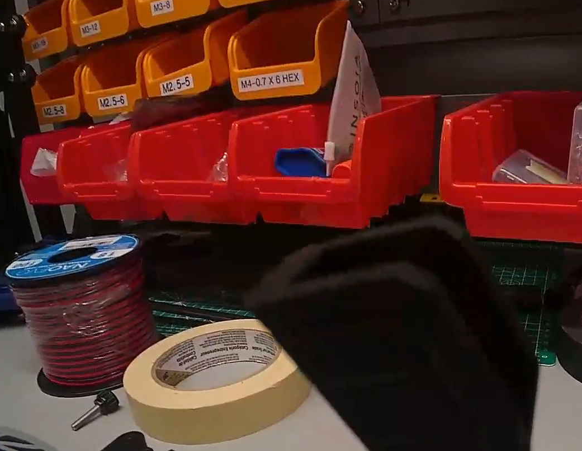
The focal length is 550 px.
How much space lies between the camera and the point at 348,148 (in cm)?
39.6

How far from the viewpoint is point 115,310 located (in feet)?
1.253

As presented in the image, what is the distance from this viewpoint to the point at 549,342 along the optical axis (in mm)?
341

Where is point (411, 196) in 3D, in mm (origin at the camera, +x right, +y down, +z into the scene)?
(101, -28, 470)

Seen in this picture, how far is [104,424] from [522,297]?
0.999 ft

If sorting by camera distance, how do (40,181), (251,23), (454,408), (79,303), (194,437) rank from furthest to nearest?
(40,181) > (251,23) > (79,303) > (194,437) > (454,408)

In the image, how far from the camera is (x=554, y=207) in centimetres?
27.6

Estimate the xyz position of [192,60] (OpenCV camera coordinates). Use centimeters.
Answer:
(-10.0, -16.7, 58.8)

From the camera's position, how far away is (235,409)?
293 millimetres

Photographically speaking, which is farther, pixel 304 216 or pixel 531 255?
pixel 531 255

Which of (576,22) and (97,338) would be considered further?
(576,22)

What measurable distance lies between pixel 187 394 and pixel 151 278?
0.281 meters

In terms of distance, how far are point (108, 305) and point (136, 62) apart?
286 millimetres

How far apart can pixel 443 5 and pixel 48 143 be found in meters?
0.401

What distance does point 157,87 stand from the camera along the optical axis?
55.7 centimetres

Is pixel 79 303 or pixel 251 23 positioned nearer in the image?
pixel 79 303

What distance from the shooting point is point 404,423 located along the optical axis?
0.058 metres

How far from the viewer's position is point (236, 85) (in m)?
0.505

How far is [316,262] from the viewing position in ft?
0.193

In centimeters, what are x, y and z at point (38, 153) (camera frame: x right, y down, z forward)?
(-25.1, -7.4, 57.6)

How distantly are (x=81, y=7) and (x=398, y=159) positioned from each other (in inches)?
16.06

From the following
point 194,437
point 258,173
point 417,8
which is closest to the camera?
point 194,437

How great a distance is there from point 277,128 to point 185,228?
31.0cm
